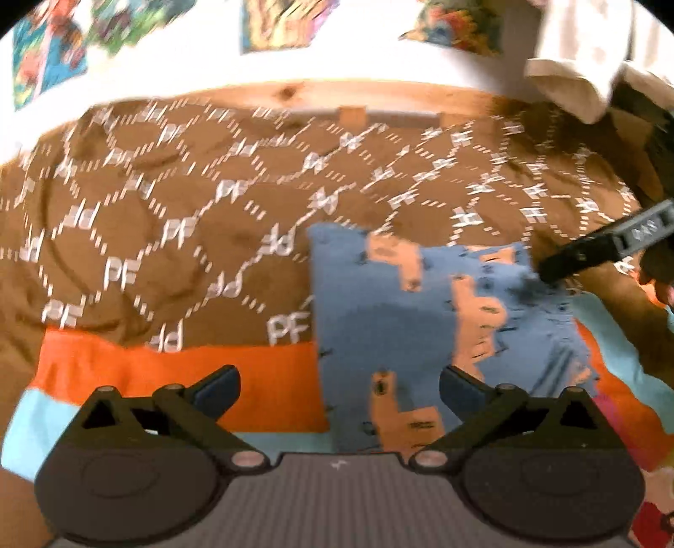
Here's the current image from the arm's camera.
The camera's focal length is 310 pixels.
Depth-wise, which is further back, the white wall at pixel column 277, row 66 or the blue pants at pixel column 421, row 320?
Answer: The white wall
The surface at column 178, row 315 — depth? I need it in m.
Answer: 0.232m
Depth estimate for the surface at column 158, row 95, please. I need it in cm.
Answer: 41.0cm
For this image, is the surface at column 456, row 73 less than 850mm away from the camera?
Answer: Yes
